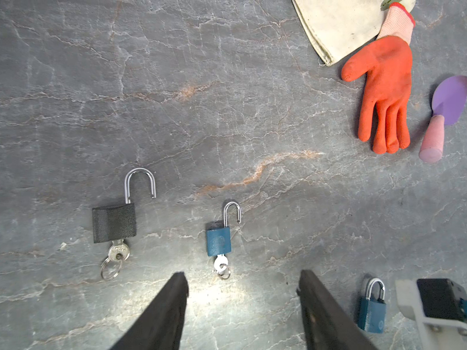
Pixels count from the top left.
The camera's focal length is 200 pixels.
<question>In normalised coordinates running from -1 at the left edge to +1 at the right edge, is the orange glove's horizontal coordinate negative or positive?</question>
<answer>positive</answer>
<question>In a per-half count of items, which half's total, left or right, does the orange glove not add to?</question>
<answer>left</answer>
